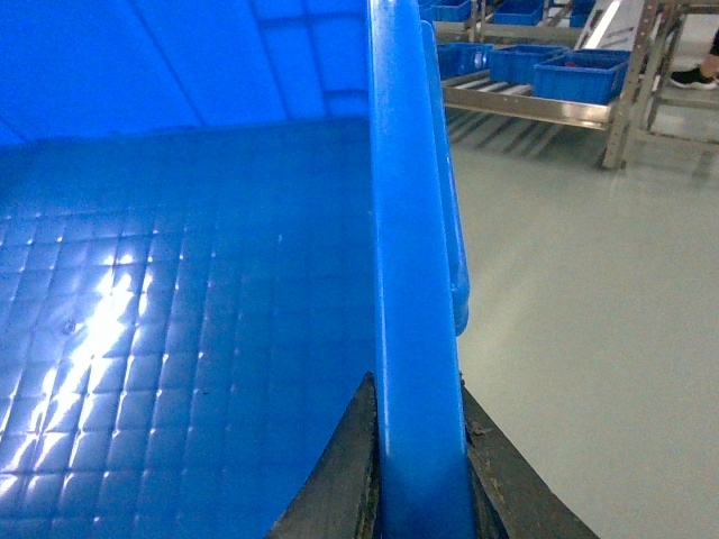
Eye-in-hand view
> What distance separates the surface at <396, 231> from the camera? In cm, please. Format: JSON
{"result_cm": 9.6}
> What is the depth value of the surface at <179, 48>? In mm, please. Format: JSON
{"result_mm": 261}
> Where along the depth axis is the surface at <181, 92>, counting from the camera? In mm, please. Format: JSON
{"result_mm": 294}
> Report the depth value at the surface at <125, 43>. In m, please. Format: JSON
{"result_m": 0.257}
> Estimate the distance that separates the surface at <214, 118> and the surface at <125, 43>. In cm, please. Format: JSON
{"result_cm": 6.9}
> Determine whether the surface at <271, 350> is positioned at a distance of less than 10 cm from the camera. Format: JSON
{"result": false}
